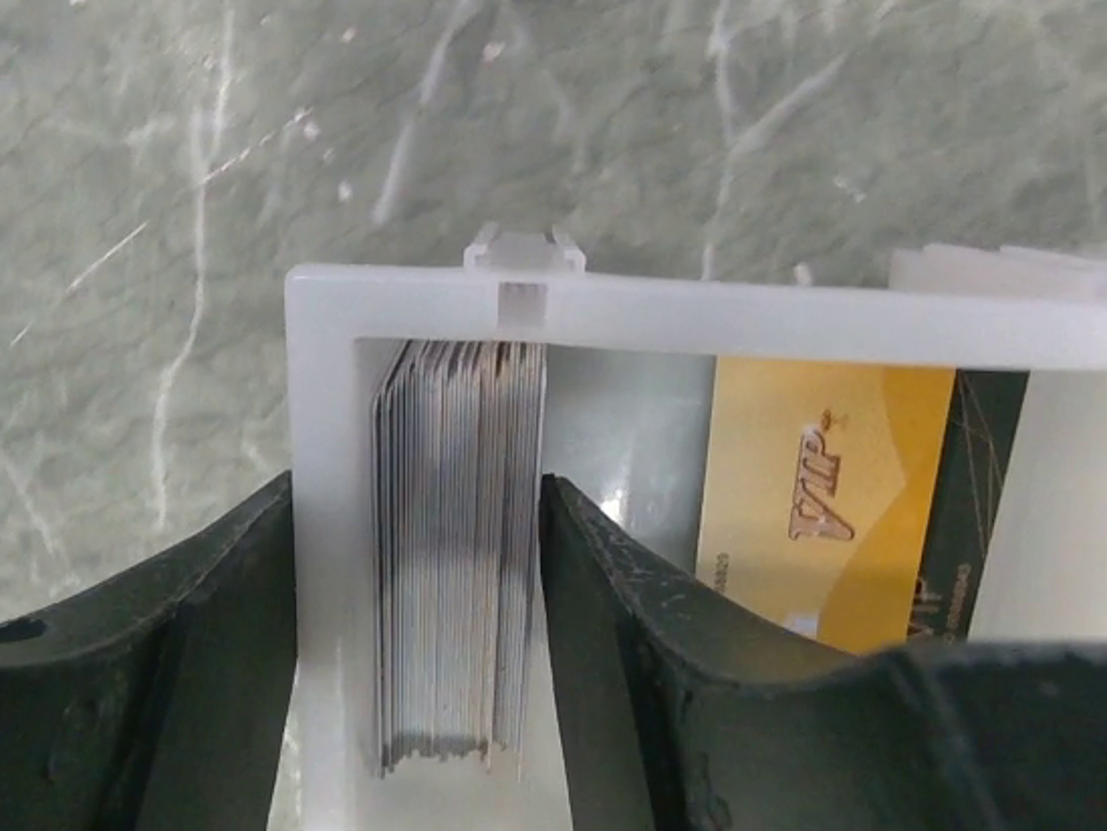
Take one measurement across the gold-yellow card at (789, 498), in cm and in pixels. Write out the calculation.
Real span ≈ 5.4 cm
Edges: (704, 490), (928, 513)
Span in the image = sqrt((928 - 704)^2 + (513 - 490)^2) = 225 px
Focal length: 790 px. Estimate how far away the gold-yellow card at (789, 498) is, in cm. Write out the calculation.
Distance = focal length * real span / span in the image = 790 * 5.4 / 225 = 19.0 cm
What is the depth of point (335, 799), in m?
0.148
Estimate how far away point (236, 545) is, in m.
0.104
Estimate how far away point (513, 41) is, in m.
0.177
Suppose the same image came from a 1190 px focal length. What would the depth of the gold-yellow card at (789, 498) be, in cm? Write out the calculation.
Distance = focal length * real span / span in the image = 1190 * 5.4 / 225 = 28.6 cm
